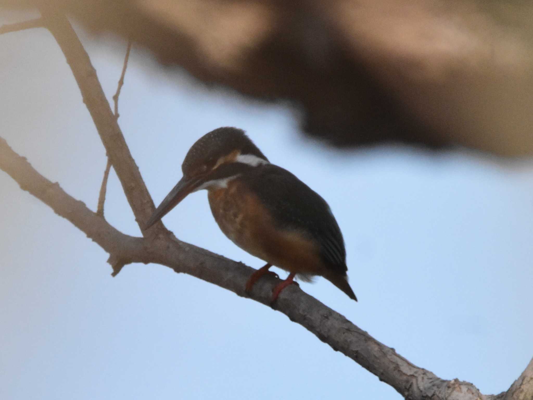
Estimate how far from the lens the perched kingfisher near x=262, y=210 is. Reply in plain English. Approximately 421 millimeters.
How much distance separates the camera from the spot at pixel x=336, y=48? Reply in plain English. Depth: 511 millimeters.
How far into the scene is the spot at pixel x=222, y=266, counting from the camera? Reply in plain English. Somewhere near 407 millimeters.
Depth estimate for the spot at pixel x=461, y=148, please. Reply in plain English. It's 551 millimeters away.
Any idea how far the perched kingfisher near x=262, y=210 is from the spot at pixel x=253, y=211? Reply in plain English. Roughly 5 millimeters.
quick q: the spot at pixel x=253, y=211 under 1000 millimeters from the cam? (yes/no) Yes
